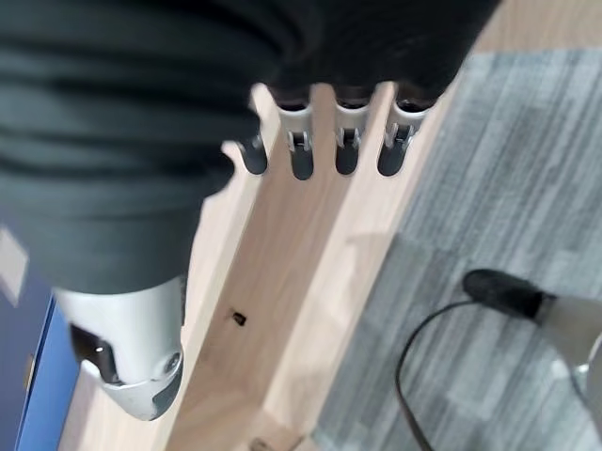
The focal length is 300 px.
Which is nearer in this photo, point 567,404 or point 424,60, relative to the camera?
point 424,60

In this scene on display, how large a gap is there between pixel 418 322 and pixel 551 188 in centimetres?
32.1

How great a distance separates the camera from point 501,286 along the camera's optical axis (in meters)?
0.490

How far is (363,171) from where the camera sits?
1.873 ft

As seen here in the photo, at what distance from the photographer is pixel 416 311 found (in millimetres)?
576

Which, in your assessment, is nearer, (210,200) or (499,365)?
(210,200)

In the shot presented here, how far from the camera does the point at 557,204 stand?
0.487m

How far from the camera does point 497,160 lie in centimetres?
53.2

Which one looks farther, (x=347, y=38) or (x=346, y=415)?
(x=346, y=415)

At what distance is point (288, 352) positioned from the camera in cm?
61.7

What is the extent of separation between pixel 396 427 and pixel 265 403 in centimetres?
26.4

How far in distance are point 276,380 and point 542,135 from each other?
671 millimetres

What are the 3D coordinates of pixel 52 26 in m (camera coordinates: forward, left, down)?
(0.032, 0.025, -0.023)

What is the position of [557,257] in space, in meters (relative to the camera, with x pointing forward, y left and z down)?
(0.483, -0.445, 0.029)

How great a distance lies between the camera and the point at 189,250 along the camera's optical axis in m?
0.064

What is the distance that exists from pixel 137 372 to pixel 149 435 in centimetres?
24.0

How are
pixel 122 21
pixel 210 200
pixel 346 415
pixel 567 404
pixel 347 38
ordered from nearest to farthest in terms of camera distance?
pixel 122 21 → pixel 347 38 → pixel 210 200 → pixel 567 404 → pixel 346 415

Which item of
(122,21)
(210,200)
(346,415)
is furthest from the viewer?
(346,415)

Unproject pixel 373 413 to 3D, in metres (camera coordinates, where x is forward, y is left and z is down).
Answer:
(0.599, -0.177, 0.350)

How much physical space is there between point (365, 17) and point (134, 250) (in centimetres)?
6.0

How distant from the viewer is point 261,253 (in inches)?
26.00

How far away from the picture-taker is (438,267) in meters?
0.563

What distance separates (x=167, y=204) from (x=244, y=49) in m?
0.027
